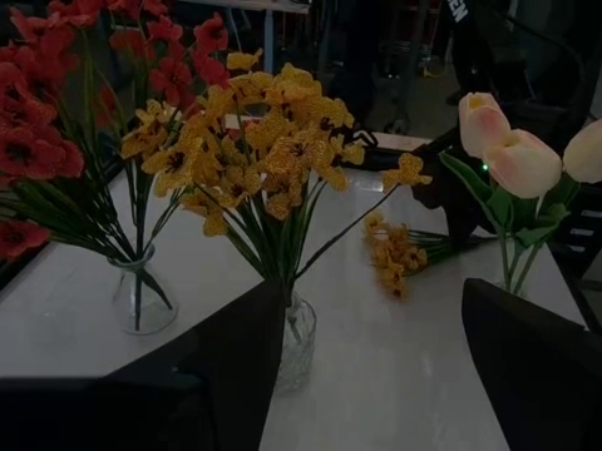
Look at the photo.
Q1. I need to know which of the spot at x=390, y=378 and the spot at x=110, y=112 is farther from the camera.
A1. The spot at x=390, y=378

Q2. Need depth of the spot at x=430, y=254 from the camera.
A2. 576 mm

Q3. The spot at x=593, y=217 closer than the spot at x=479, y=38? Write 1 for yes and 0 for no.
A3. 0

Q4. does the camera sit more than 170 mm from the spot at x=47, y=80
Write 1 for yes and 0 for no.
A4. 1

